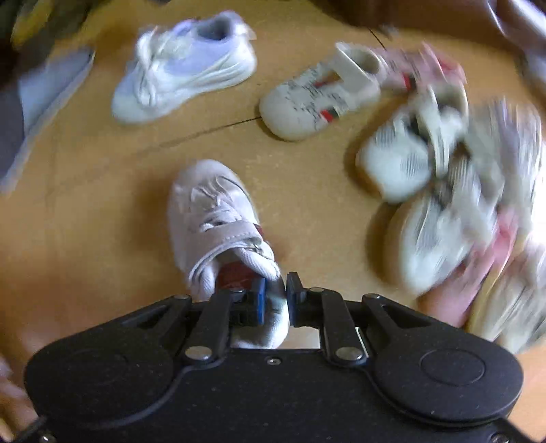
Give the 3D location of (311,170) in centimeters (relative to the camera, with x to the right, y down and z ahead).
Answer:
(3.6, -5.1, 24.4)

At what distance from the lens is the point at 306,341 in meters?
0.210

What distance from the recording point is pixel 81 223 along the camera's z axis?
23.4cm

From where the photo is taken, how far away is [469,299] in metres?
0.181

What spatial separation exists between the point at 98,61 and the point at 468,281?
58.6cm

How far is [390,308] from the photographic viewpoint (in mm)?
81

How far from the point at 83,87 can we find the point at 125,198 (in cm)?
24.0

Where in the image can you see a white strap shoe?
(211,218)

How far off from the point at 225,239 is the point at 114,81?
333 millimetres

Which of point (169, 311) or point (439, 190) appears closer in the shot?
point (169, 311)

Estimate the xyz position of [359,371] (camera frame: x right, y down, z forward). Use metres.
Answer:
(0.020, 0.035, 0.051)

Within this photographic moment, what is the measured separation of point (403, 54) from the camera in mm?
232

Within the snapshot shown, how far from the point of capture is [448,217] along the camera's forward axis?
18.1 cm

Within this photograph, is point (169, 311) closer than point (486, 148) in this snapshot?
Yes

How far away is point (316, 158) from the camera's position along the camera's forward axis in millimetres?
247

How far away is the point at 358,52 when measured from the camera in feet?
0.700

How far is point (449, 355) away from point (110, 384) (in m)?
0.082
